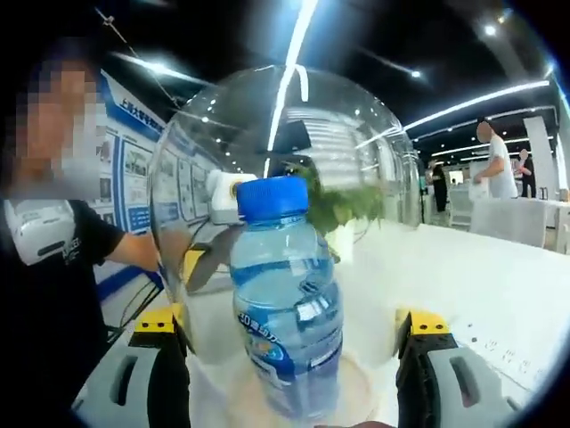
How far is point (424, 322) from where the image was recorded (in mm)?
66

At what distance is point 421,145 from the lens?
403.3 cm

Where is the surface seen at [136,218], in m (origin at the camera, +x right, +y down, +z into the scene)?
(-1.787, -0.010, 1.621)

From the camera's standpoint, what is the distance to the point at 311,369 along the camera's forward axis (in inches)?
3.36

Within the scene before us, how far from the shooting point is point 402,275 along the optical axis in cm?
40.4

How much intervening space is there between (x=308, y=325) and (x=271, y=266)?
1.40 inches

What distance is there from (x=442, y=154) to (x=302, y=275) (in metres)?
5.828

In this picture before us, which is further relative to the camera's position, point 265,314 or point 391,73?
point 391,73

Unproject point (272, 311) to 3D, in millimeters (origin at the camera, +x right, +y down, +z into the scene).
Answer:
(-10, 44, 82)

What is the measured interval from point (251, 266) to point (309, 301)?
0.033 m

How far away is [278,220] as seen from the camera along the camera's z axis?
92mm

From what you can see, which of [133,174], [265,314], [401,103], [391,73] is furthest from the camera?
[401,103]

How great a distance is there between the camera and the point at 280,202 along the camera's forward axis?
0.090m

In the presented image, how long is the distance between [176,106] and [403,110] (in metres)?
4.211

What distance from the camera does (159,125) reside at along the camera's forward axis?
215.0 cm

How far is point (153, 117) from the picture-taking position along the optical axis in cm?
191.5

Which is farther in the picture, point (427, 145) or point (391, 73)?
point (427, 145)

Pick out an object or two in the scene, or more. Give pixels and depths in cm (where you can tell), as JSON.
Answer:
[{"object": "clear glass dome cover", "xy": [356, 124]}, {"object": "green plant", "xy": [344, 204]}, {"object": "dark shirt", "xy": [54, 259]}, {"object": "white table", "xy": [481, 285]}, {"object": "Mizone bottle", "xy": [285, 312], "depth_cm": 8.3}]
